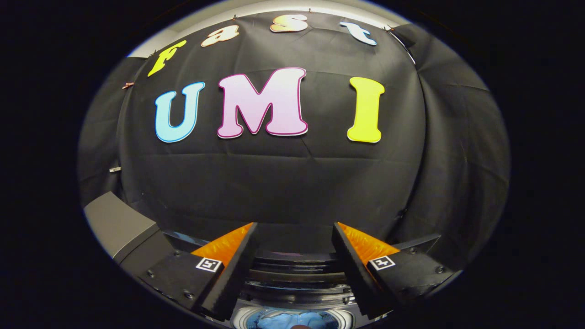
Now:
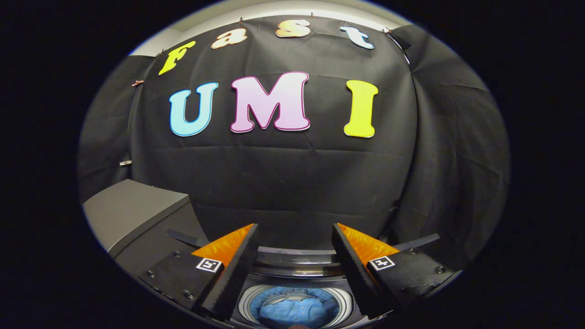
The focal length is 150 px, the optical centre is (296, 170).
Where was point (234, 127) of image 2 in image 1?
[221, 132]
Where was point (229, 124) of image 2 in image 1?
[215, 128]
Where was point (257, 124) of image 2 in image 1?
[246, 128]
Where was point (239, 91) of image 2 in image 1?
[227, 90]
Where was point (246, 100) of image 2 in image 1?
[234, 100]
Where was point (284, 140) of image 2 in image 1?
[278, 147]
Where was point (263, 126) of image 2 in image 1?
[253, 130]
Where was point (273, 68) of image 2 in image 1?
[265, 64]
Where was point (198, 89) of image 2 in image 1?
[184, 90]
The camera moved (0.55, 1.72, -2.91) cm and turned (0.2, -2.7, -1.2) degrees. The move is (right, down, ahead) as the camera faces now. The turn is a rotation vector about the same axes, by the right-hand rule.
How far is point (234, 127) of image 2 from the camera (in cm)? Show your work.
Match in image 1: (221, 132)
Lens distortion: too large to triangulate
Depth by eye ≈ 56.0 cm
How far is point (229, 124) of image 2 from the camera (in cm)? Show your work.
Match in image 1: (215, 128)
Lens distortion: too large to triangulate
Depth by eye ≈ 55.7 cm
